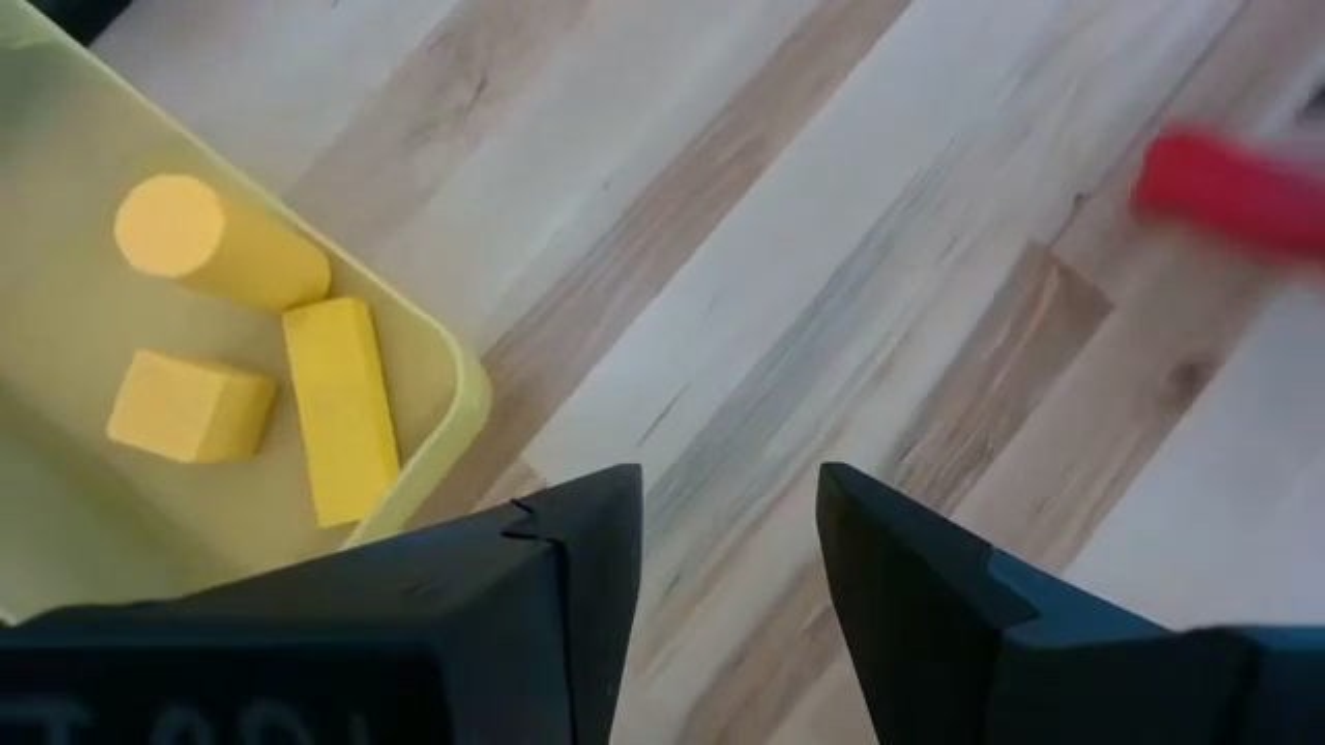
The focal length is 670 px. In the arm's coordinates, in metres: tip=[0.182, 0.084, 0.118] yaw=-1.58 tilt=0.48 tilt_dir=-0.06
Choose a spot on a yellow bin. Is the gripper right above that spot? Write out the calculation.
Yellow bin: pixel (131, 526)
Where the gripper would land: (689, 480)
Offset right in the picture ≈ -0.195 m
Offset up in the picture ≈ -0.017 m
Picture right, in the arm's axes = (cos(yaw), sin(yaw)) = (cos(-1.58), sin(-1.58)) = (-0.009, -1.000)
Picture up, in the arm's axes = (-sin(yaw), cos(yaw)) = (1.000, -0.009)
Move = offset right × picture right + offset up × picture up = -0.195 × (-0.009, -1.000) + (-0.017) × (1.000, -0.009) = (-0.015, 0.195) m
Goal = tip + move = (0.182, 0.084) + (-0.015, 0.195) = (0.167, 0.279) m
Length of the move = √((-0.015)² + 0.195²) = 0.196 m
Lined up (within 0.02 m)? 0.196 ≥ 0.02, so no
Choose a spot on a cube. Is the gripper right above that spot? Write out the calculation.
Cube: pixel (191, 402)
Where the gripper would land: (689, 480)
Offset right in the picture ≈ -0.158 m
Offset up in the picture ≈ 0.025 m
Picture right, in the arm's axes = (cos(yaw), sin(yaw)) = (cos(-1.58), sin(-1.58)) = (-0.009, -1.000)
Picture up, in the arm's axes = (-sin(yaw), cos(yaw)) = (1.000, -0.009)
Move = offset right × picture right + offset up × picture up = -0.158 × (-0.009, -1.000) + 0.025 × (1.000, -0.009) = (0.026, 0.158) m
Goal = tip + move = (0.182, 0.084) + (0.026, 0.158) = (0.208, 0.242) m
Length of the move = √(0.026² + 0.158²) = 0.160 m
Lined up (within 0.02 m)? 0.160 ≥ 0.02, so no
